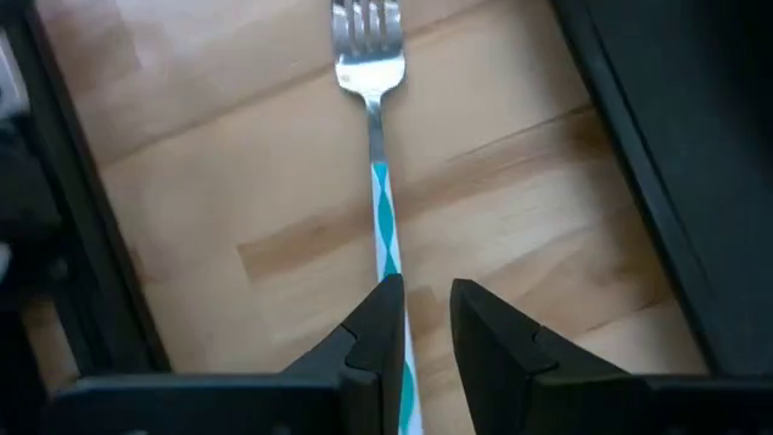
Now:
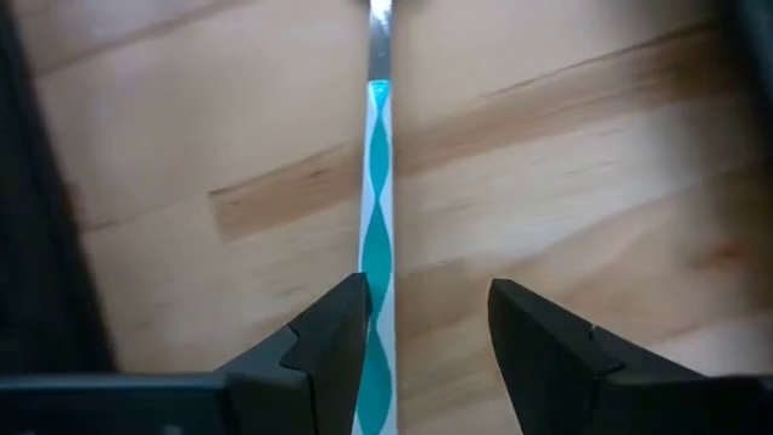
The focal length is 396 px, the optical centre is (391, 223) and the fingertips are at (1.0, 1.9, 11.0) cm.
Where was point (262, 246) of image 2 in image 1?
[280, 285]
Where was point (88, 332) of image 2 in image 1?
[153, 360]
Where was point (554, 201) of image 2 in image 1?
[496, 239]
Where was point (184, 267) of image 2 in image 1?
[222, 305]
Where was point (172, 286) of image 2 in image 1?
[213, 321]
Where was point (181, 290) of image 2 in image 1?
[221, 323]
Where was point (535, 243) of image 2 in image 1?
[482, 270]
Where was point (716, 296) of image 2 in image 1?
[621, 303]
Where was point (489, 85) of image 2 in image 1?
[447, 154]
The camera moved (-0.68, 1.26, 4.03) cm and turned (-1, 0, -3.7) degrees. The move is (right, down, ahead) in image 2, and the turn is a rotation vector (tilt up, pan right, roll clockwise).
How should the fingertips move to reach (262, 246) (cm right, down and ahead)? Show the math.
Same point in image 1: (280, 285)
Lens distortion: small
With the camera's turn undone = (280, 285) rotated by (1, 0, 3.7) degrees = (277, 271)
Parallax in y = 271 − 246 = 25 px
Pixels from centre = 271 − 223 = 48 px
Depth = (focal length × move down − pixels from centre × move ahead) / parallax = (396 × 1.26 − 48 × 4.03) / 25 = (498.96 − 193.44) / 25 = 305.52 / 25 = 12.2 cm
Right of the camera = (x − centre x) × depth / focal length = (262 − 391) × 12.2 / 396 = -4.0 cm
Down from the camera = (y − centre y) × depth / focal length = (246 − 223) × 12.2 / 396 = 0.7 cm
From the fingertips = (right, down, depth) − fingertips = (-4.0, 0.7, 12.2) − (1.0, 1.9, 11.0) = (-5.0, -1.2, 1.2) cm
Between the fingers? no
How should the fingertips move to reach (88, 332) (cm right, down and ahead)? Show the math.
Same point in image 1: (153, 360)
Lens distortion: small
With the camera's turn undone = (153, 360) rotated by (1, 0, 3.7) degrees = (146, 337)
Parallax in x = 146 − 88 = 58 px
Pixels from centre = 146 − 391 = -245 px
Depth = (focal length × move right − pixels from centre × move ahead) / parallax = (396 × (-0.68) − (-245) × 4.03) / 58 = (-269.28 − (-987.35)) / 58 = 718.07 / 58 = 12.4 cm
Right of the camera ≈ -9.7 cm
Down from the camera ≈ 3.5 cm
From the fingertips = (right, down, depth) − fingertips = (-9.7, 3.5, 12.4) − (1.0, 1.9, 11.0) = (-10.7, 1.6, 1.4) cm
Between the fingers? no
